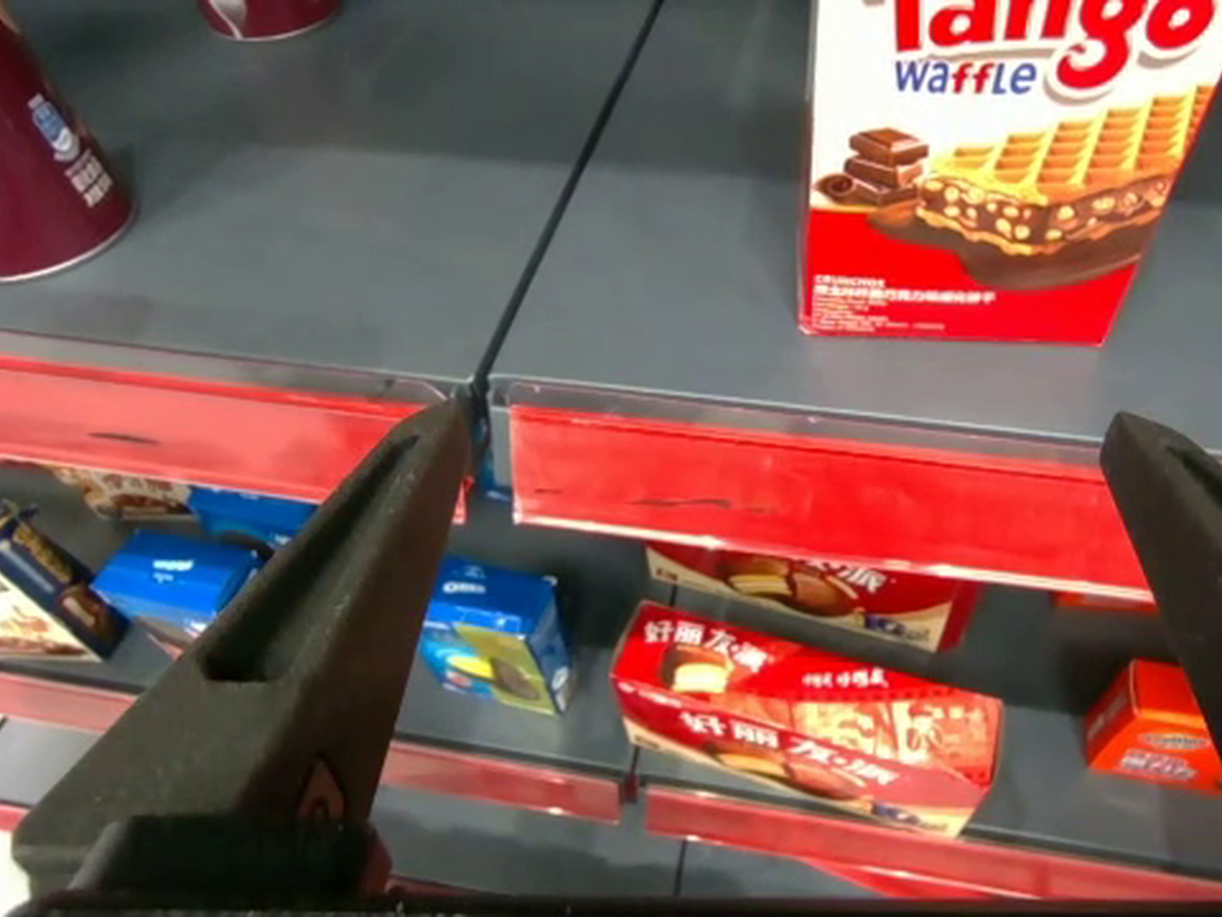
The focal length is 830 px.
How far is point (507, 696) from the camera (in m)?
0.604
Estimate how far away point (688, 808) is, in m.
0.580
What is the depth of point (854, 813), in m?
0.558
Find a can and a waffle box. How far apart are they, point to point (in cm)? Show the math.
Can: pixel (26, 202), depth: about 29.4 cm
Waffle box: pixel (1009, 110), depth: about 20.9 cm
Offset in the image plane: about 32.2 cm
Depth offset = 29.4 - 20.9 = 8.5 cm
Distance = sqrt(offset in the image plane^2 + depth offset^2) = sqrt(32.2^2 + 8.5^2) = 33.3 cm
